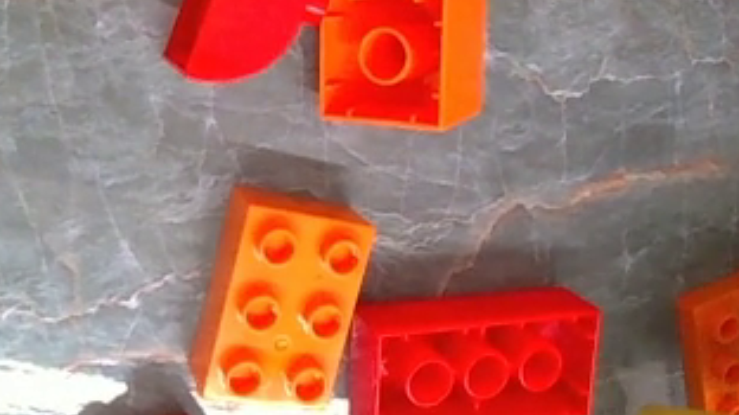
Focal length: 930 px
Input: Mirror the photo across its vertical centre line. From the large orange lego at pixel column 292, row 257, which way is the orange brick at pixel column 728, row 316 now, left or right?
Output: left
Input: In image coordinates where x increases rightward, what sign, positive or negative, does the horizontal displacement from the orange brick at pixel column 728, row 316 to the large orange lego at pixel column 292, row 257 have?
Output: negative
